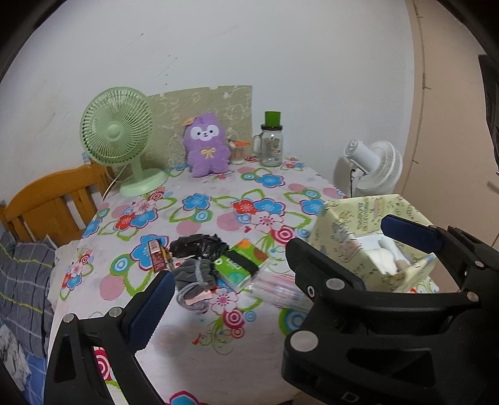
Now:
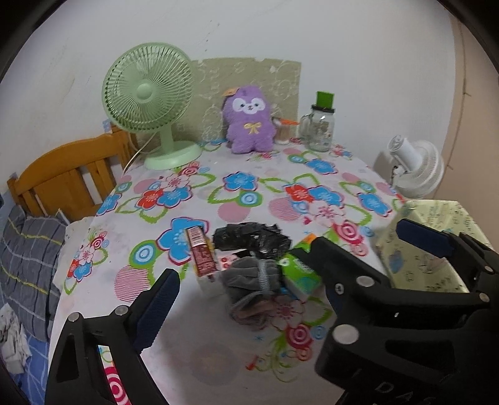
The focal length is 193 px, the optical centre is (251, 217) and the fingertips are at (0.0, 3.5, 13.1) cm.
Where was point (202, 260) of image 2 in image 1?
[156, 262]
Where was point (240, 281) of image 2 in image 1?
[182, 275]
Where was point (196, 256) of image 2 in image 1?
[153, 260]
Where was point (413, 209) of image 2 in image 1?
[329, 209]
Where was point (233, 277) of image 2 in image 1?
[178, 273]
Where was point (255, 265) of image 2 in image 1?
[193, 264]
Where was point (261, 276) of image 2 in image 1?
[196, 271]
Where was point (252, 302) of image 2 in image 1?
[193, 292]
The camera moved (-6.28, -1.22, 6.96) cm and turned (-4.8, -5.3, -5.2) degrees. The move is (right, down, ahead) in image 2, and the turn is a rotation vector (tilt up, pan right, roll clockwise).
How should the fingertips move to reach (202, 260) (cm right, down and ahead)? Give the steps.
Match in image 1: (156, 262)
Lens distortion: too large to triangulate
Depth by eye ~ 18.3 cm
Right of the camera ~ -4.9 cm
Down from the camera ~ 4.2 cm
From the fingertips = (right, down, depth) - fingertips = (-4.9, 4.2, 18.3) - (0.0, 3.5, 13.1) = (-4.9, 0.7, 5.2) cm
Between the fingers? no
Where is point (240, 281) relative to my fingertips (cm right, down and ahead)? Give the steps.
Match in image 1: (182, 275)
Lens distortion: too large to triangulate
Depth by eye ~ 17.6 cm
Right of the camera ~ -1.0 cm
Down from the camera ~ 6.1 cm
From the fingertips = (right, down, depth) - fingertips = (-1.0, 6.1, 17.6) - (0.0, 3.5, 13.1) = (-1.0, 2.6, 4.5) cm
Between the fingers? no
